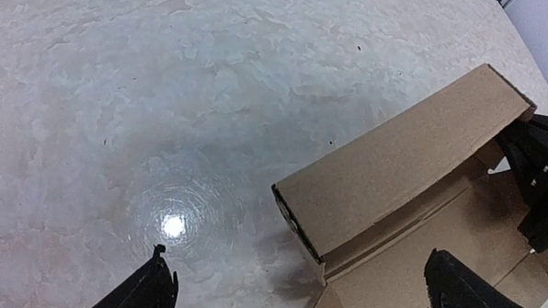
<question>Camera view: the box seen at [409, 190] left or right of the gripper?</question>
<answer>right</answer>
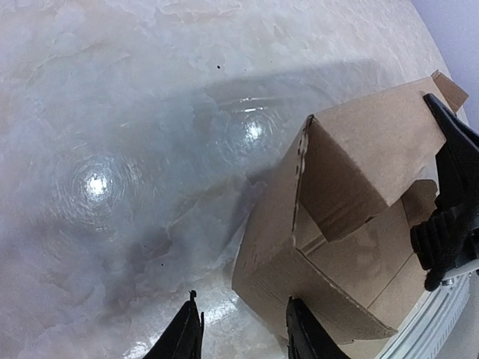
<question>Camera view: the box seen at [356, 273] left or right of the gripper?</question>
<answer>right</answer>
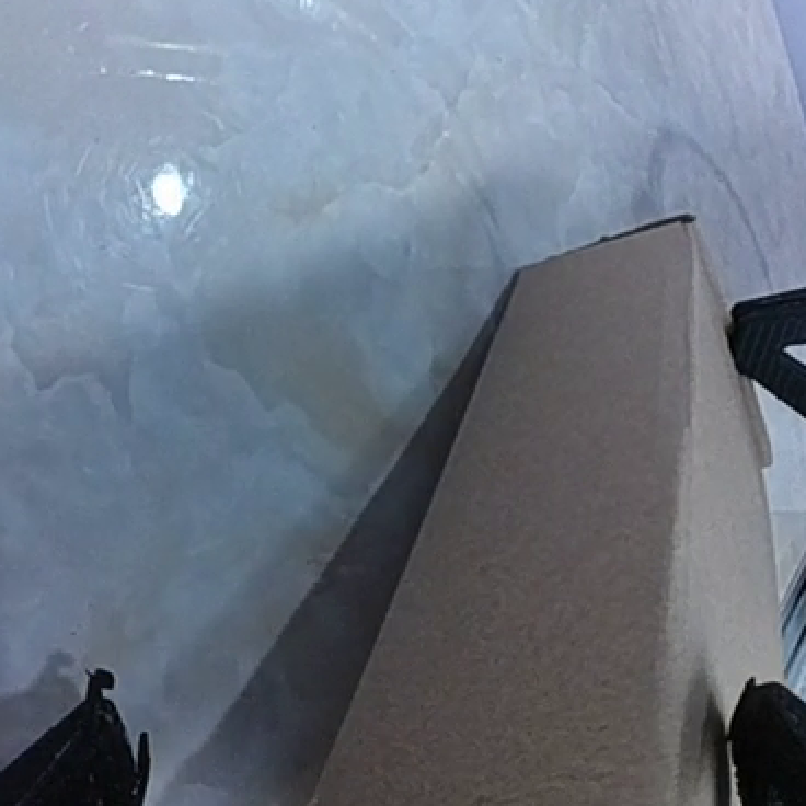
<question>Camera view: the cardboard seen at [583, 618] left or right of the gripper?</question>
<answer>right</answer>
